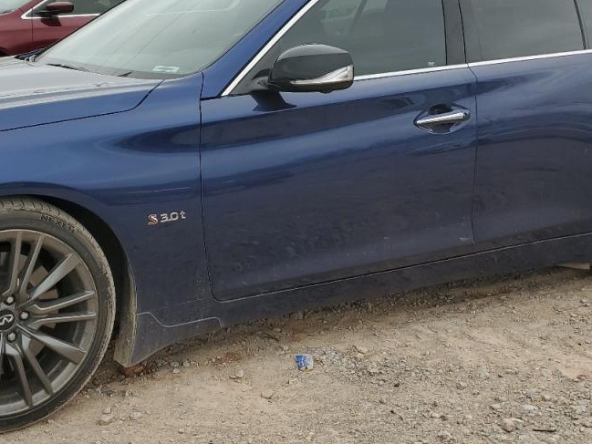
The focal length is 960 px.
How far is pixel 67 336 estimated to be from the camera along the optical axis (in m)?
3.21

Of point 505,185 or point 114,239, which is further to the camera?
point 505,185

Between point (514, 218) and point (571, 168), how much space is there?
373 millimetres

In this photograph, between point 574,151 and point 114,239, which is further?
point 574,151

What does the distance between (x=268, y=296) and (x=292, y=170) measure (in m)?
0.48

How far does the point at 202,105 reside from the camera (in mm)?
3385

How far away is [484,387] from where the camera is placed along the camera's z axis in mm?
3672

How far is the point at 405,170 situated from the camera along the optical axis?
381 centimetres

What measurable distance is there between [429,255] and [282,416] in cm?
101

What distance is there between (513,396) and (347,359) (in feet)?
2.10

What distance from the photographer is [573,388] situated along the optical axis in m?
3.69

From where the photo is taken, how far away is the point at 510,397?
359cm

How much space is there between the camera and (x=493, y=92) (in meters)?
4.08

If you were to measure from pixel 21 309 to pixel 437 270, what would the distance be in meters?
1.78

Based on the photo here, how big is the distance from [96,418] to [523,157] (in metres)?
2.09

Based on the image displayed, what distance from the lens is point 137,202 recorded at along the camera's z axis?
3205 millimetres

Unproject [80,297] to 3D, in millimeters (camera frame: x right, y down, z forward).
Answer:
(-714, 252, 3145)

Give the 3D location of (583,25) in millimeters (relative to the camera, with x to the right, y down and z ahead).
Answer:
(1315, -905, 4549)

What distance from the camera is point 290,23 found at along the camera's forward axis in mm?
3649

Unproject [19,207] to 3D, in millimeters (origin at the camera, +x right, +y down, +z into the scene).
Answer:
(-882, -46, 3002)
